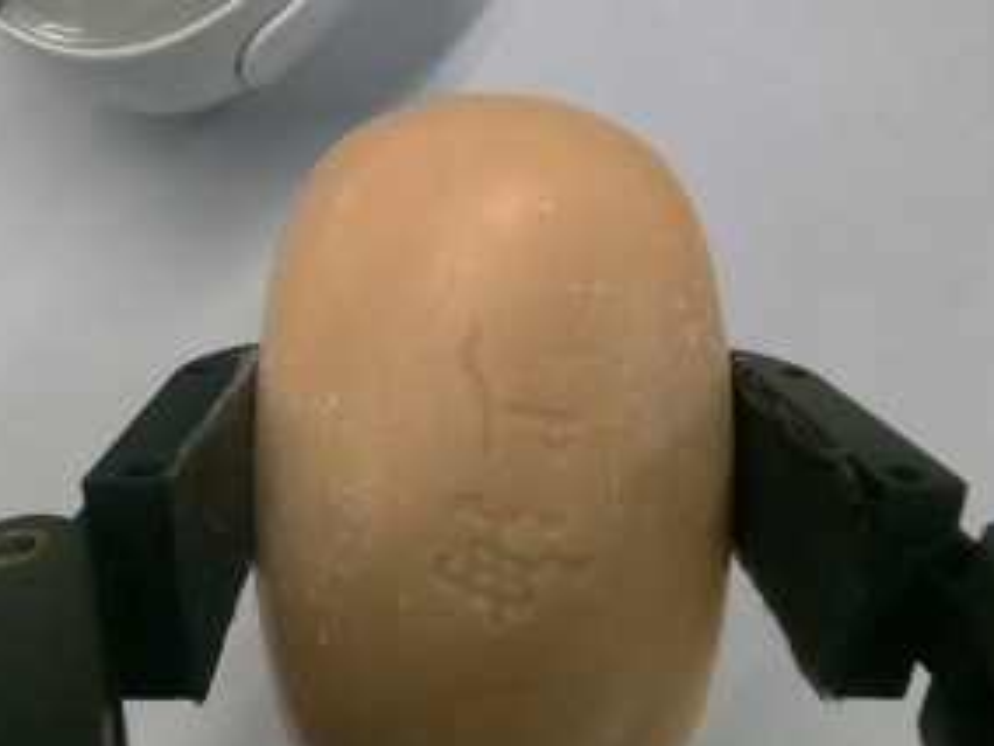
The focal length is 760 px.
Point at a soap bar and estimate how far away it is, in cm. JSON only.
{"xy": [495, 443], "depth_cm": 7.5}
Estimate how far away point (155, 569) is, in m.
0.072
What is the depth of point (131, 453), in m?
0.074
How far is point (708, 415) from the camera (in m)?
0.086
